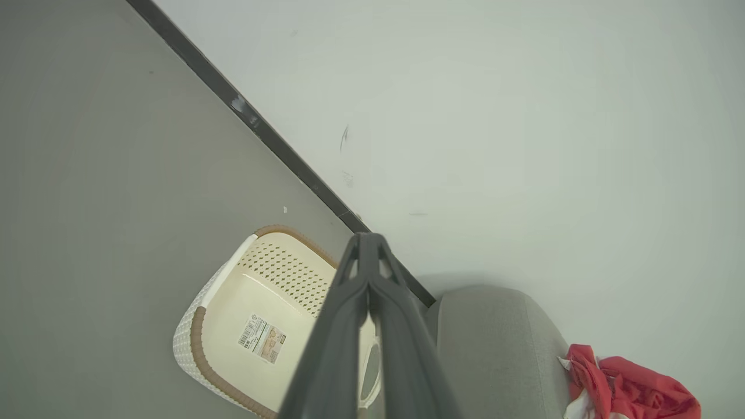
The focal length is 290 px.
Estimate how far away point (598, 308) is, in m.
0.72
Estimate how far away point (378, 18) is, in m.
0.44
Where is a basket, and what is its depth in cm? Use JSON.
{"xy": [247, 323], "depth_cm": 45.7}
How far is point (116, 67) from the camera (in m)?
0.44
